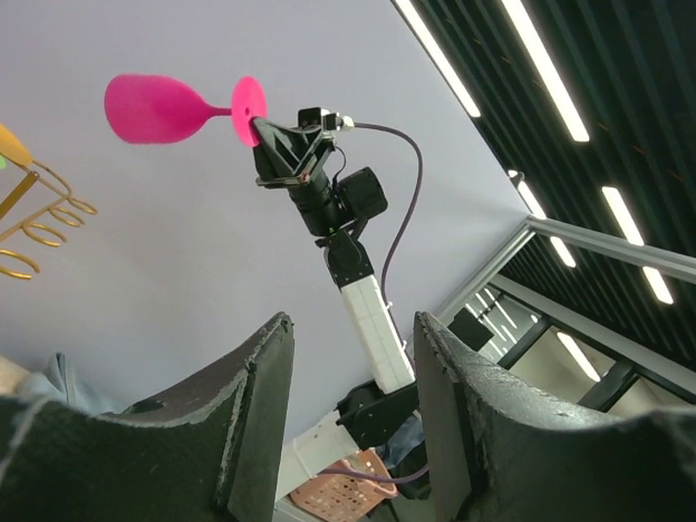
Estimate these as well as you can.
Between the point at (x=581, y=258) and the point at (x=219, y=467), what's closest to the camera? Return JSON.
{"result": "point at (x=219, y=467)"}
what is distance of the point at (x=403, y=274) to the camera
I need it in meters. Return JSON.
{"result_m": 0.994}
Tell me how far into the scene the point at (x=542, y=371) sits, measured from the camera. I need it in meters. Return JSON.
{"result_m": 4.533}
